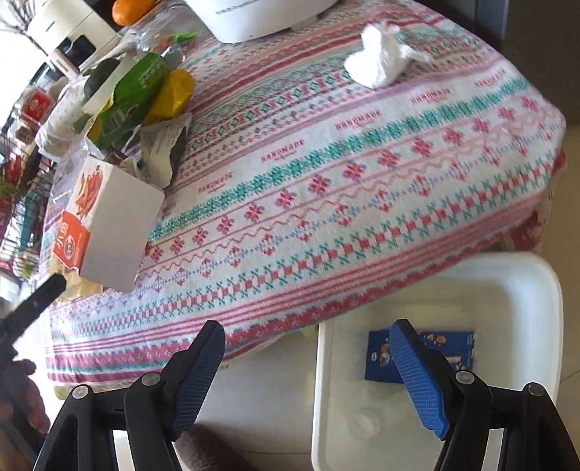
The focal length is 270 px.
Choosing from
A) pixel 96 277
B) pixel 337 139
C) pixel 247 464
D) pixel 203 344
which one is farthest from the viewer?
pixel 247 464

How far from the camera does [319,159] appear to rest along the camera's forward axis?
0.212 metres

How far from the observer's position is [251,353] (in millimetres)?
231

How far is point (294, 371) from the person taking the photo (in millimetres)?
463

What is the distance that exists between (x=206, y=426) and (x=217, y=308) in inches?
19.07

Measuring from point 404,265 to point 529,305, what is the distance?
6.95 inches

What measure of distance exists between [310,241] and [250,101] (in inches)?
7.22

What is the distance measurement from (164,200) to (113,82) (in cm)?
34.7

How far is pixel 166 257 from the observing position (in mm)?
243

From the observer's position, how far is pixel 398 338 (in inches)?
3.85

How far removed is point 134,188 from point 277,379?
419 millimetres

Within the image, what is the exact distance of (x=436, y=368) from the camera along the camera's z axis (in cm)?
7.1

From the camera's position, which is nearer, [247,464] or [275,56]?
[275,56]

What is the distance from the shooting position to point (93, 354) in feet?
0.811

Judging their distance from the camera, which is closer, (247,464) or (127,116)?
(127,116)

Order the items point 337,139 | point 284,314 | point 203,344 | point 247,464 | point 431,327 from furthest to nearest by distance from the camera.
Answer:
point 247,464 > point 431,327 > point 337,139 > point 284,314 > point 203,344

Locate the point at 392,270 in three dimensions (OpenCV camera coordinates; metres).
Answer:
(0.067, 0.023, 0.168)

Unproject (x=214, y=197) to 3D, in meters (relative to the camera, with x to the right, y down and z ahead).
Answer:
(-0.070, -0.036, 0.244)

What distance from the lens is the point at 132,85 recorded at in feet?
0.720

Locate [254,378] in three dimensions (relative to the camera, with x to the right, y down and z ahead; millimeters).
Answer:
(-76, 283, 485)

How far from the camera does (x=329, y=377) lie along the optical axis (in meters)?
0.206

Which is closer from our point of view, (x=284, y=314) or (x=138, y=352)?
(x=284, y=314)

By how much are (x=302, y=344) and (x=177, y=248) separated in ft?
1.076
